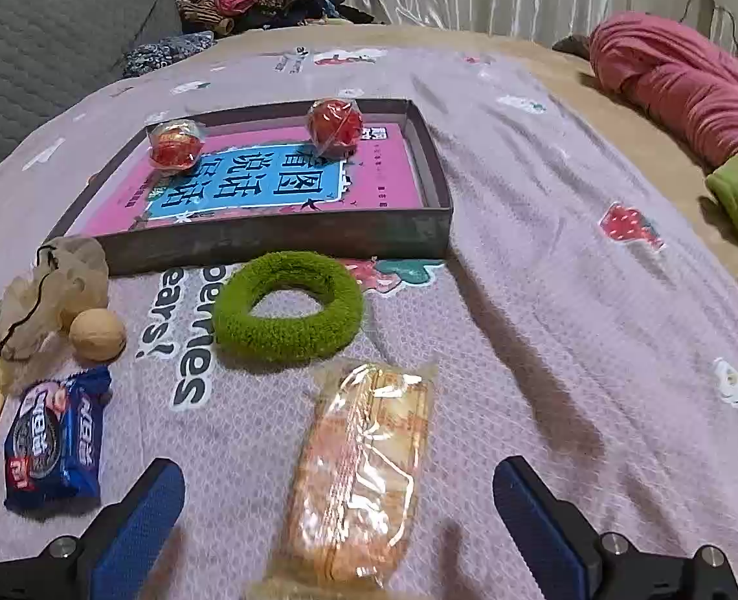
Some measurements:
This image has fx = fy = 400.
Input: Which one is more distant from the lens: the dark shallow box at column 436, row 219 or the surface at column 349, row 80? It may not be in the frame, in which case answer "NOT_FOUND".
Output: the surface at column 349, row 80
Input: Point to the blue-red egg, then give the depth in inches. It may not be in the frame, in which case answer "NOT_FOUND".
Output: NOT_FOUND
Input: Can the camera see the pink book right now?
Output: yes
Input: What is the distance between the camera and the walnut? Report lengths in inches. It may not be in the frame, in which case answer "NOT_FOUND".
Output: about 7.1 inches
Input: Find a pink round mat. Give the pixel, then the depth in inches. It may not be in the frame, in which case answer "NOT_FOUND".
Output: NOT_FOUND
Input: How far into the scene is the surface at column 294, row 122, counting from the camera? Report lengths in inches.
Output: about 16.0 inches
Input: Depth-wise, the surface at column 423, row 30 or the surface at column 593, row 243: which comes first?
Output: the surface at column 593, row 243
